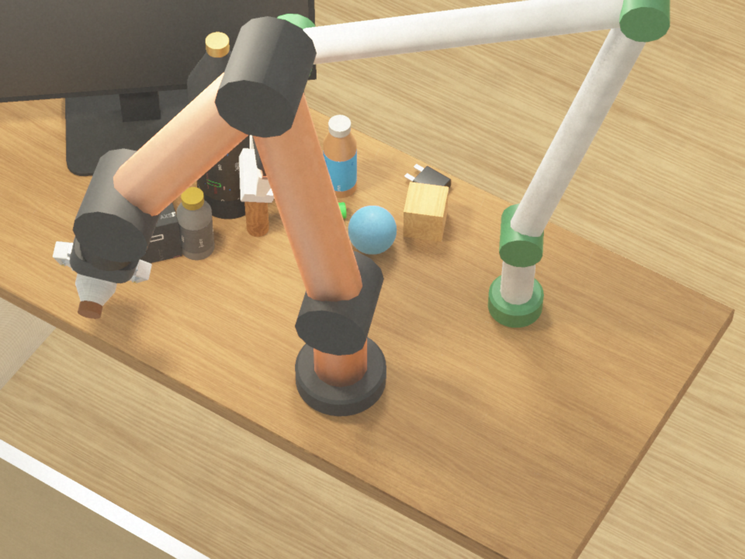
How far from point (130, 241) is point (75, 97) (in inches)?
26.32

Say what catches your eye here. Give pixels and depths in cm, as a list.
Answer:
- monitor (116, 62): 290.3 cm

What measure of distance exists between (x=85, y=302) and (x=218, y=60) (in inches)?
14.05

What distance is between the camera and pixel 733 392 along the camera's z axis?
3.658 metres

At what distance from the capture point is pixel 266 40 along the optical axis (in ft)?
7.515

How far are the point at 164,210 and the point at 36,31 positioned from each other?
0.300 metres

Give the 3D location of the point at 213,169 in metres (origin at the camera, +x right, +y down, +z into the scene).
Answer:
(-0.217, -0.149, 2.838)

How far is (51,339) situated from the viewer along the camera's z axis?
12.211 ft

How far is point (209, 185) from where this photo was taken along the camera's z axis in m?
2.870

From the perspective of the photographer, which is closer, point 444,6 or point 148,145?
point 148,145

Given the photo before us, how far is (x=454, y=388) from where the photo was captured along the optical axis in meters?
2.745

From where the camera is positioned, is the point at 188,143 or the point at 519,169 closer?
the point at 188,143

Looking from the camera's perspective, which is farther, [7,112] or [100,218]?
[7,112]

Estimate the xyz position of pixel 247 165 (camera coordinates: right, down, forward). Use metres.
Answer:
(-0.159, -0.144, 2.642)

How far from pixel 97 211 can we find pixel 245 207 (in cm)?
48.4

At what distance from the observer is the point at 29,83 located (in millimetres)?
2918

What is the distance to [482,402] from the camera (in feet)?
8.961

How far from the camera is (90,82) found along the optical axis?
2.929 metres
